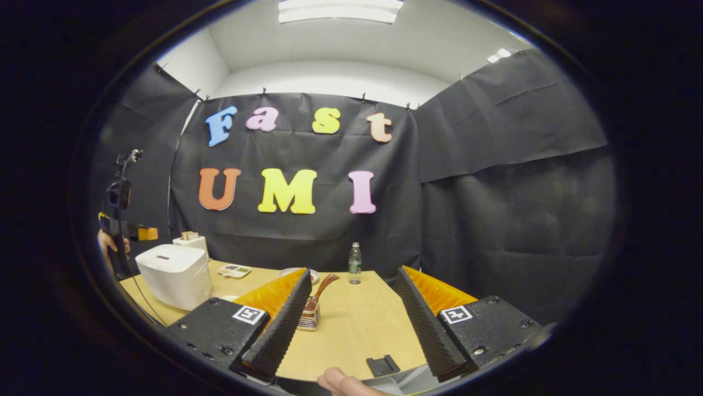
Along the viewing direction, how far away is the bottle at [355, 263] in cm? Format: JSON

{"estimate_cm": 75.6}

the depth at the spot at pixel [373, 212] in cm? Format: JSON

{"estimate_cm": 110.7}

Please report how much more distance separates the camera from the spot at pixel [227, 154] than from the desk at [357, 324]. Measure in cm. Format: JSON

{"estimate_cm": 49.7}

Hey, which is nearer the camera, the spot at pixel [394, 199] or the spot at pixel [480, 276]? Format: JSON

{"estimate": "spot at pixel [480, 276]"}

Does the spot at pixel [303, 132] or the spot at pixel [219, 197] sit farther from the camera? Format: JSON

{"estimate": "spot at pixel [303, 132]"}

